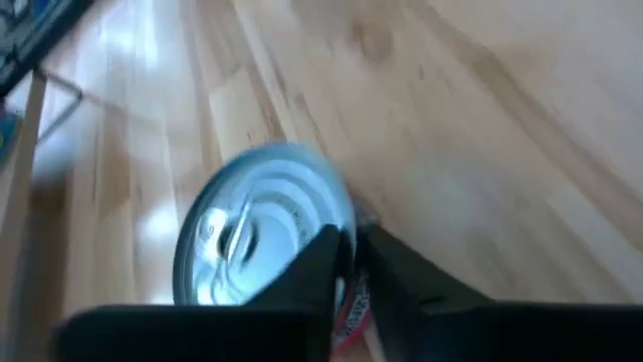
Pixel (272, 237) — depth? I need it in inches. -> Depth: 4.4 inches.
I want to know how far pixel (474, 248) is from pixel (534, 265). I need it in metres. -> The distance is about 0.016 metres.
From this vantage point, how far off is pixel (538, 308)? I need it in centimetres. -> 3.5 centimetres.
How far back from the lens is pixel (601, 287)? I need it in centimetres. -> 8.5 centimetres.
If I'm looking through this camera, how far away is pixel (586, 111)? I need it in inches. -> About 3.9 inches from the camera.
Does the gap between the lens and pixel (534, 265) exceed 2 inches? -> yes
